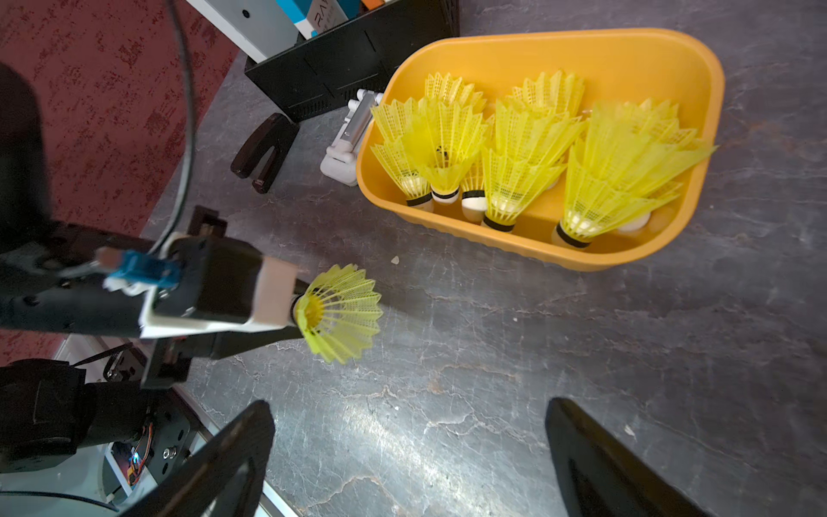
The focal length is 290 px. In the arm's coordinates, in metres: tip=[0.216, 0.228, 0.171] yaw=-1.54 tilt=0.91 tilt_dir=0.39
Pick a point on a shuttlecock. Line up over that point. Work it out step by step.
Shuttlecock: at (337, 311)
Spot straight below the gripper: (490, 392)
Gap right in the picture ≈ -0.087 m
Gap up in the picture ≈ 0.051 m
Picture right, in the arm's axes = (cos(yaw), sin(yaw)) = (cos(-1.54), sin(-1.54)) = (0.031, -1.000)
Picture up, in the arm's axes = (-sin(yaw), cos(yaw)) = (1.000, 0.031)
Move = gap right × picture right + gap up × picture up = -0.087 × (0.031, -1.000) + 0.051 × (1.000, 0.031) = (0.048, 0.089) m
Target = tip + move = (0.216, 0.228) + (0.048, 0.089) = (0.264, 0.317) m
Length of the move = √(0.048² + 0.089²) = 0.101 m
Lined up already (within 0.02 m)? 0.101 ≥ 0.02, so no
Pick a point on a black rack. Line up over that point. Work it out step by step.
Black rack: at (351, 58)
Spot straight below the gripper: (490, 392)
Gap right in the picture ≈ -0.119 m
Gap up in the picture ≈ 0.332 m
Picture right, in the arm's axes = (cos(yaw), sin(yaw)) = (cos(-1.54), sin(-1.54)) = (0.031, -1.000)
Picture up, in the arm's axes = (-sin(yaw), cos(yaw)) = (1.000, 0.031)
Move = gap right × picture right + gap up × picture up = -0.119 × (0.031, -1.000) + 0.332 × (1.000, 0.031) = (0.328, 0.129) m
Target = tip + move = (0.216, 0.228) + (0.328, 0.129) = (0.544, 0.357) m
Length of the move = √(0.328² + 0.129²) = 0.352 m
Lined up already (within 0.02 m)? 0.352 ≥ 0.02, so no
